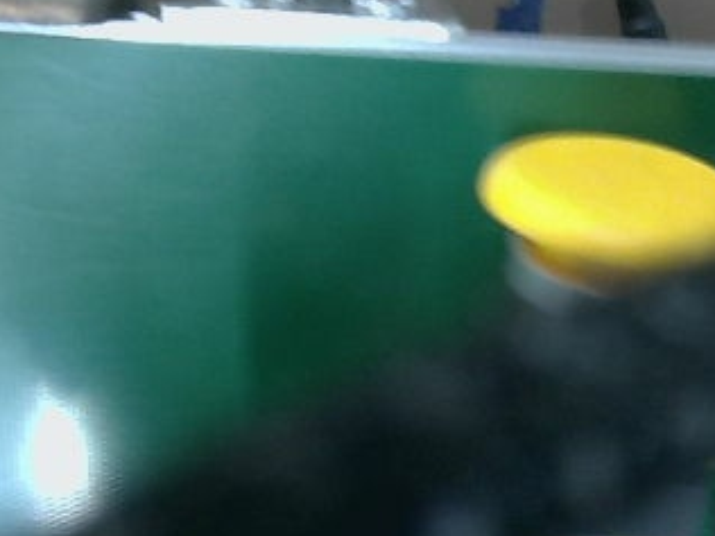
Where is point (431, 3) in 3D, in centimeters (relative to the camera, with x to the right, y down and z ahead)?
(1.6, -5.9, 22.8)

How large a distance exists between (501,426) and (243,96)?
0.223 ft

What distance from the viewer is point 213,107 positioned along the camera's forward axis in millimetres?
163

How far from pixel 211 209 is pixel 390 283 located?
0.102 ft

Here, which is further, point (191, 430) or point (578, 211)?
point (191, 430)

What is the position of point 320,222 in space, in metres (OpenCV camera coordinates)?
(-0.006, -0.007, 0.169)

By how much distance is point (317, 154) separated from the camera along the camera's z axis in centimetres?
16.5

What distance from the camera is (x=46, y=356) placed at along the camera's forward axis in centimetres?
17.7

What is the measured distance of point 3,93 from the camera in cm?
16.3

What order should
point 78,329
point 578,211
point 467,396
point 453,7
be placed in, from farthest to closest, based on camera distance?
point 453,7 → point 78,329 → point 578,211 → point 467,396

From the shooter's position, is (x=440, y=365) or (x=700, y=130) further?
(x=700, y=130)

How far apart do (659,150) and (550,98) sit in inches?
0.74

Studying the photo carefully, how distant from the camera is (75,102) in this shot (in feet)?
0.536

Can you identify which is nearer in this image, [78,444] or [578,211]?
[578,211]

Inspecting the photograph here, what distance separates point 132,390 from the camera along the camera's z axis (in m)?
0.179

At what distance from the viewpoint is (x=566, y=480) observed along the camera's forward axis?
0.125 meters

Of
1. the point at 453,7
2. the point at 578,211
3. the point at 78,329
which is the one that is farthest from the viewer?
the point at 453,7

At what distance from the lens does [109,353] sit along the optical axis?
177 mm

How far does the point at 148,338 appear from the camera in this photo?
17.6 cm

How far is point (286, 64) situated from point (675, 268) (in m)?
0.066

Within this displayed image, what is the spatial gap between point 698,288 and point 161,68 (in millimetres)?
86

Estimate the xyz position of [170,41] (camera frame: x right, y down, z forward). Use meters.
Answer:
(-0.029, -0.035, 0.160)

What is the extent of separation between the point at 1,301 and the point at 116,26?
4.9 cm
